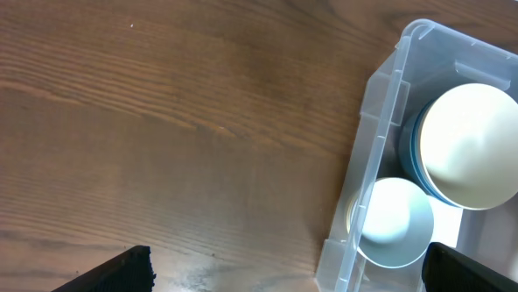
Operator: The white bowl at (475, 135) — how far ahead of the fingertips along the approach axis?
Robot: Around 32.1 centimetres forward.
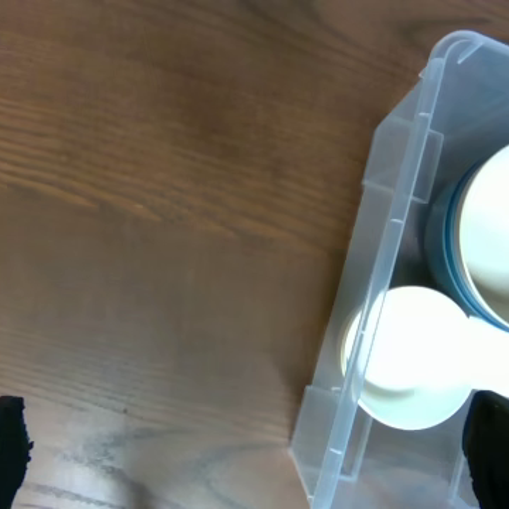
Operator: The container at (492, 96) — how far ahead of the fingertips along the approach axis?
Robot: Around 33.6 centimetres forward.
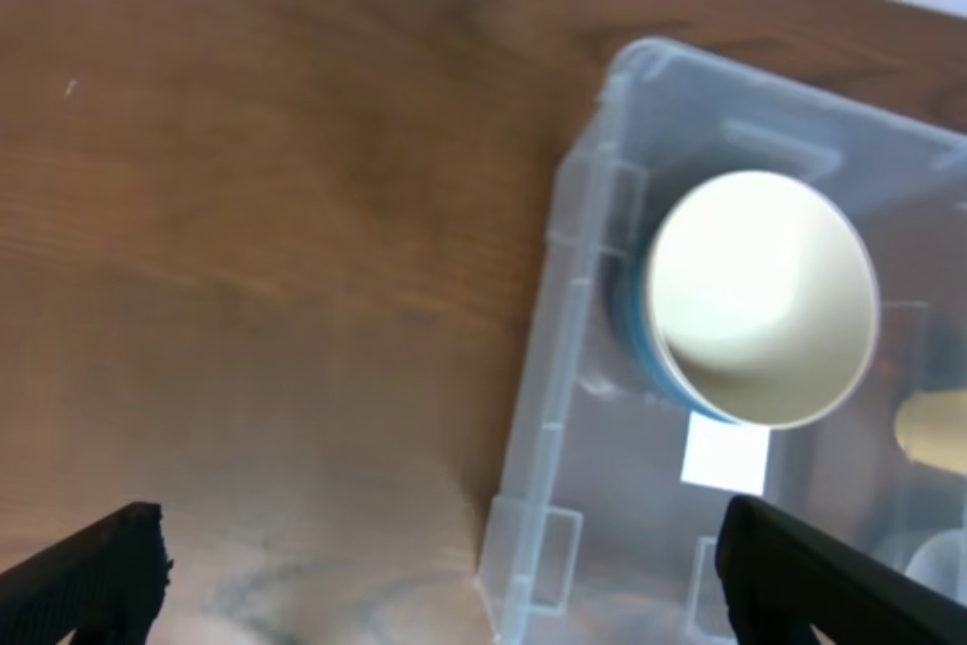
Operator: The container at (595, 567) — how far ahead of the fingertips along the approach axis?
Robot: Around 25.0 centimetres forward.
